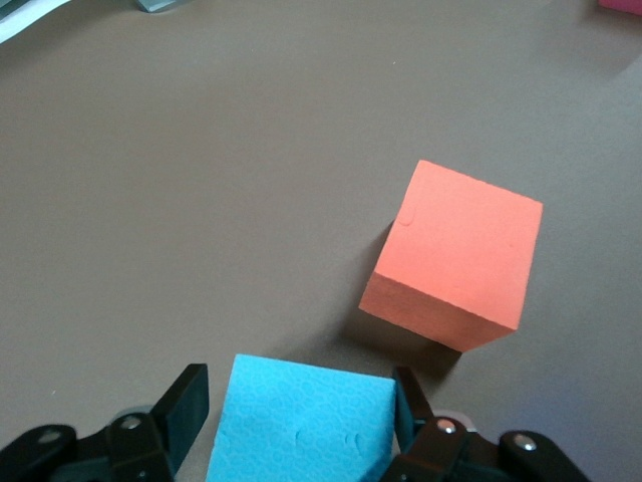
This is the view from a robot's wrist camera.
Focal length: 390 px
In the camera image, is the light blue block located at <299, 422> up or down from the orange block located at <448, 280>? Down.
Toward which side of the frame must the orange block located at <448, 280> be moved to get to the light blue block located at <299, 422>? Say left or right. Left.
